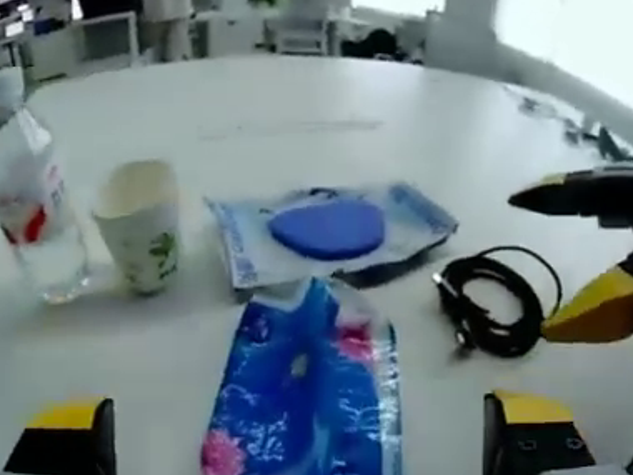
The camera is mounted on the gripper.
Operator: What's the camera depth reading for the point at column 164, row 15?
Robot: around 1.96 metres
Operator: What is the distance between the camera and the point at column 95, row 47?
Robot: around 1.65 metres
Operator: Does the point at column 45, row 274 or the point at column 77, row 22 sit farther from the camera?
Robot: the point at column 77, row 22
